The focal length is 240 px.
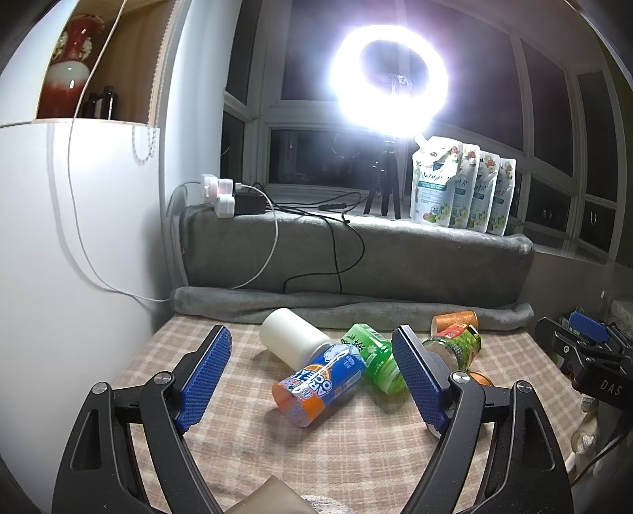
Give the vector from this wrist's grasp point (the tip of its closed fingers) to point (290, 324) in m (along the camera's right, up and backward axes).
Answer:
(-0.032, -0.054, -0.215)

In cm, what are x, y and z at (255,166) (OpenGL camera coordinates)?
(-27.0, 46.1, -107.5)

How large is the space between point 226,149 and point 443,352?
105.1 cm

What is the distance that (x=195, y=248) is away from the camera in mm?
461

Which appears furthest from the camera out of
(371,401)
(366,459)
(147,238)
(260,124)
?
(260,124)

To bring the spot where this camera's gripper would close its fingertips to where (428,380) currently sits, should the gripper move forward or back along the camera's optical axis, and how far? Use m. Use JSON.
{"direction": "back", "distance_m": 0.057}

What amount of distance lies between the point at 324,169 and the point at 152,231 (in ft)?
2.994

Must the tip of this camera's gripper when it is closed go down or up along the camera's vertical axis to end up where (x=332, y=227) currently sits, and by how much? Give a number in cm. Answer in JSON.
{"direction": "up", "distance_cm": 9.8}

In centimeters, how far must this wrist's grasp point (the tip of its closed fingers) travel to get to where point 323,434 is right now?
20.4

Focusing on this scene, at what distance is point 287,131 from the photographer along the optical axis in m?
1.070

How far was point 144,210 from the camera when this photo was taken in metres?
0.388

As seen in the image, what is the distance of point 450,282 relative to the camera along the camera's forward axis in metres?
0.452

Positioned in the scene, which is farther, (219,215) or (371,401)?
(219,215)

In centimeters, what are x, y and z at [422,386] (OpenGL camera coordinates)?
(4.1, -4.6, -7.6)

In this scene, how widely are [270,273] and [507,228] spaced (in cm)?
145.8

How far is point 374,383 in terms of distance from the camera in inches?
12.72

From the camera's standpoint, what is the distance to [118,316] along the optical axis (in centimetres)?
32.5

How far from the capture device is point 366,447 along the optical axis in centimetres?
22.1

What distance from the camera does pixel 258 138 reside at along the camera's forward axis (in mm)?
1030

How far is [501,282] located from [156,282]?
0.782 m

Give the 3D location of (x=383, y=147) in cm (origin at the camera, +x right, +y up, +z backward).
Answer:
(15.8, 25.5, -47.9)

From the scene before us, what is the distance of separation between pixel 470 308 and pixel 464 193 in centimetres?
27.9

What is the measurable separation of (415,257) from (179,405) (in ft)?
1.484

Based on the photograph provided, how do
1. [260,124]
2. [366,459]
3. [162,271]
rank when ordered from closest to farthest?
[366,459]
[162,271]
[260,124]

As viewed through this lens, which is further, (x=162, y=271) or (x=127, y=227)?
(x=162, y=271)

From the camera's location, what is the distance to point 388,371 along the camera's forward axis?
11.14 inches

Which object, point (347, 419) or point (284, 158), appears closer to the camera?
point (347, 419)
